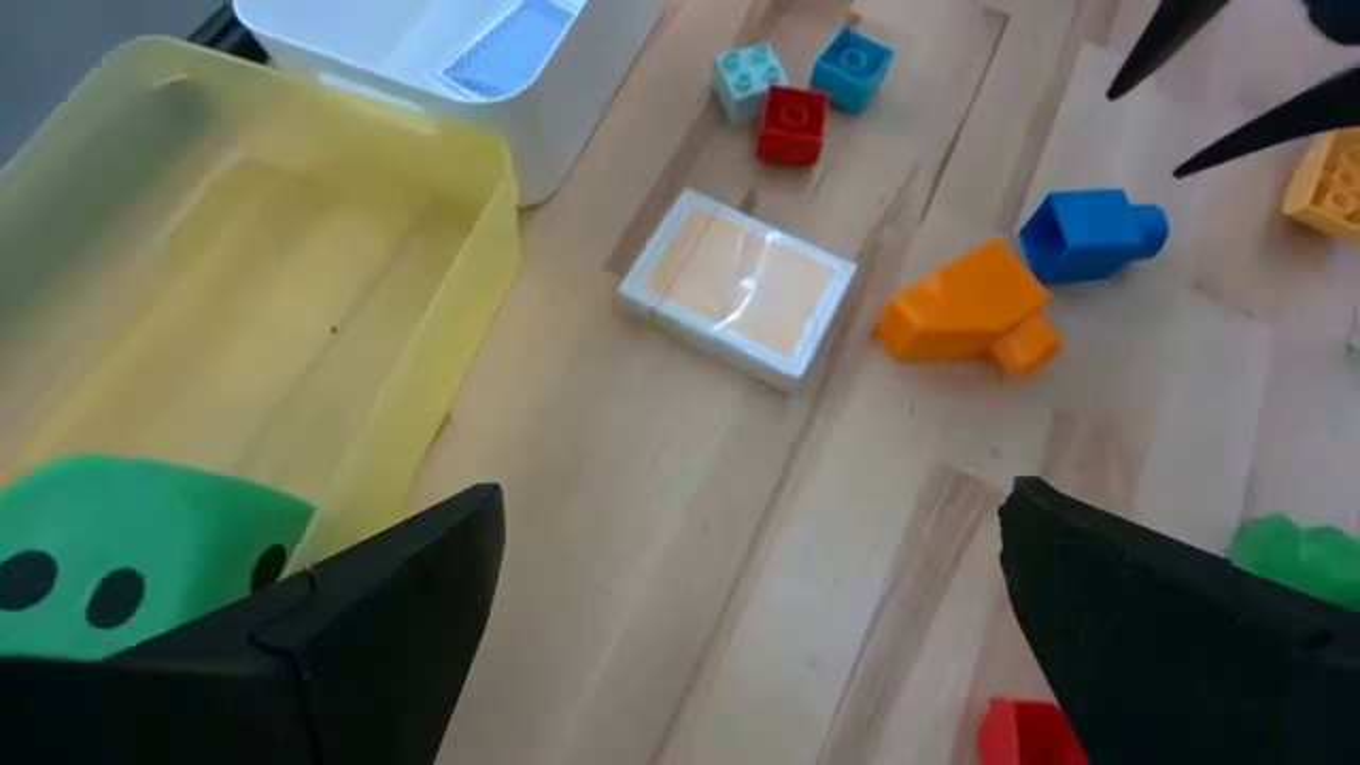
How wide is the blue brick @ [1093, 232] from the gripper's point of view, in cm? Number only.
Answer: 4.3
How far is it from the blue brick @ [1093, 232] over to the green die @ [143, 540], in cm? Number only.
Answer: 38.1
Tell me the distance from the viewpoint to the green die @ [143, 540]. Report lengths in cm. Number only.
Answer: 19.9
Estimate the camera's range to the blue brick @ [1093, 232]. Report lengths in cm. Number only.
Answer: 31.2
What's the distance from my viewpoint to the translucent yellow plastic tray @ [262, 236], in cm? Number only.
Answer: 33.3
